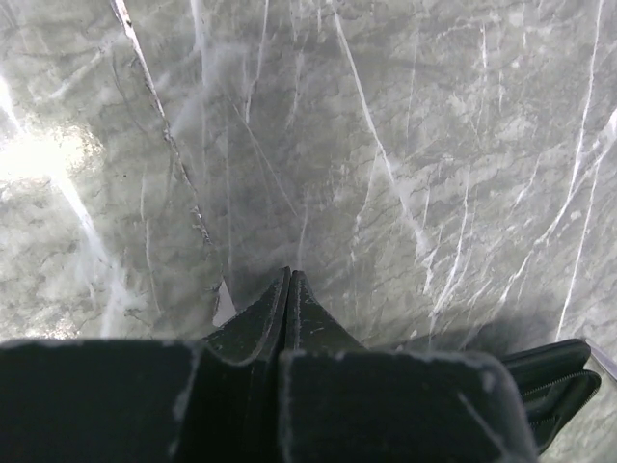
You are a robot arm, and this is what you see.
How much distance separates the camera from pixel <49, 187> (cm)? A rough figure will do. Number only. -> 11
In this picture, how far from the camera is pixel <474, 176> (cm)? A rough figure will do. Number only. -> 18
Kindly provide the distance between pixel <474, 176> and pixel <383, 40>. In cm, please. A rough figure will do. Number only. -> 8
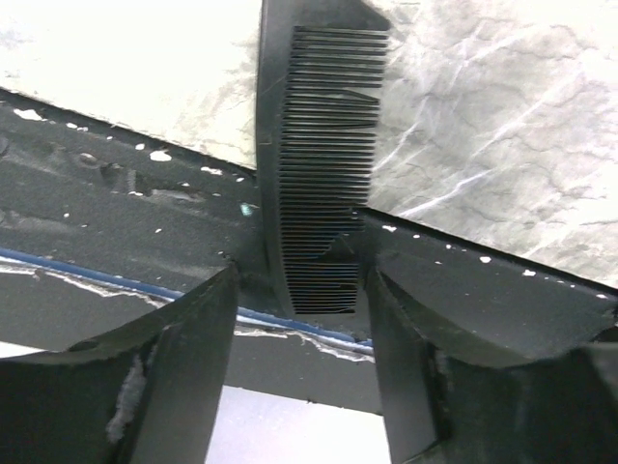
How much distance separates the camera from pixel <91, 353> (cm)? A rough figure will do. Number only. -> 7
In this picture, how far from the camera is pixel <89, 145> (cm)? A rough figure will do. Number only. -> 12
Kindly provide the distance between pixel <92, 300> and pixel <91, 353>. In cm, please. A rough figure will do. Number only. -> 10
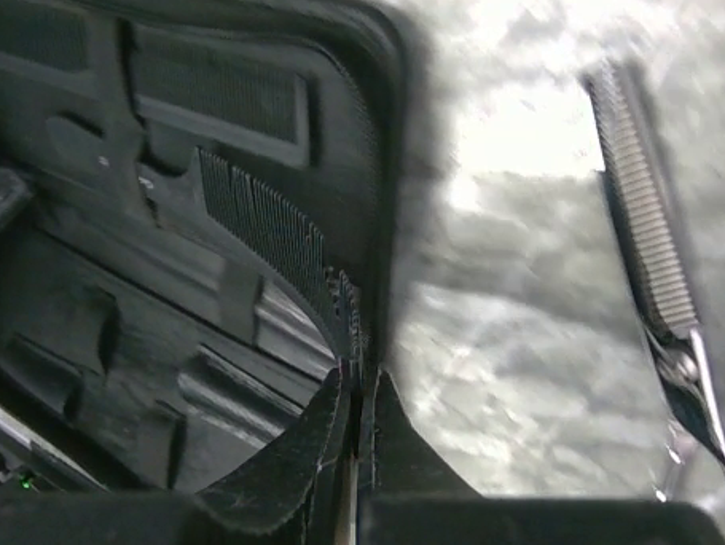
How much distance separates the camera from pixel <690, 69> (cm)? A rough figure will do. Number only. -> 12
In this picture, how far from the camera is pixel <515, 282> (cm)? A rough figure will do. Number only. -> 17
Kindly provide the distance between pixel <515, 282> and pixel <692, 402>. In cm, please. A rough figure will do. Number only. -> 5
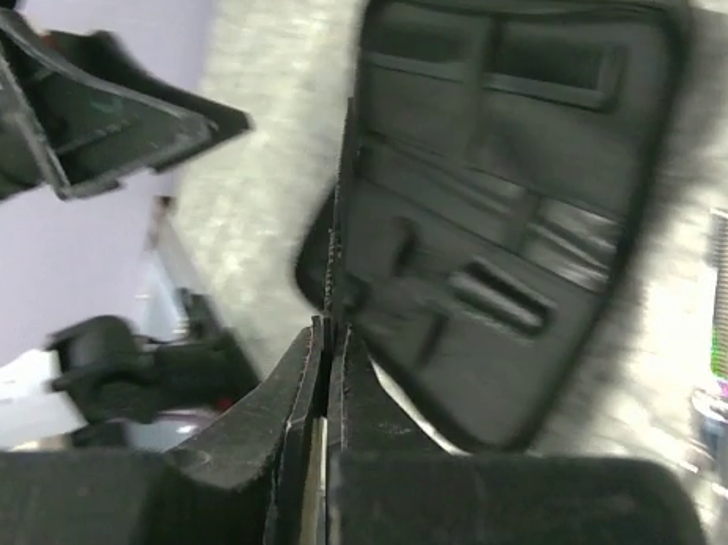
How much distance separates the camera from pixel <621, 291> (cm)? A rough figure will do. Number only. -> 26
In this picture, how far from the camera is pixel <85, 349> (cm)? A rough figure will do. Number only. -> 51
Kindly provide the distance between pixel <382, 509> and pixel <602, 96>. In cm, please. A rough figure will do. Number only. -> 26
